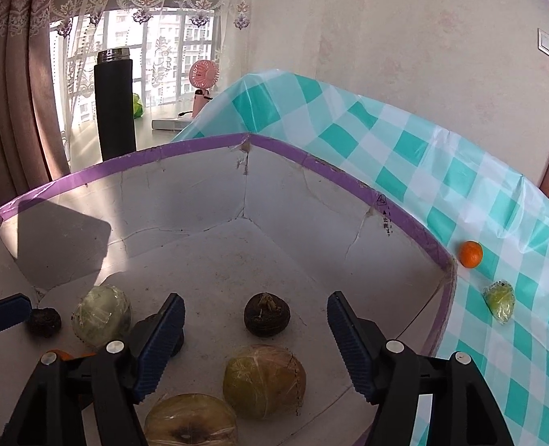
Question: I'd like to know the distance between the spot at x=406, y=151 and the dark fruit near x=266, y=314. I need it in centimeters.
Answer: approx. 40.3 cm

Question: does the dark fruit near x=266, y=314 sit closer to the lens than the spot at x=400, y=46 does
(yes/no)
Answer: yes

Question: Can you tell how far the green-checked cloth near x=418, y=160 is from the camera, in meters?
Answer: approx. 0.405 m

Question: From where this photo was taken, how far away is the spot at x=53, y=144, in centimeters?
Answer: approx. 42.1 cm

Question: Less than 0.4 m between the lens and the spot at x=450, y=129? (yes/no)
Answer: no

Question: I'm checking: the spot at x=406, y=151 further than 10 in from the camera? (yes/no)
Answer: yes

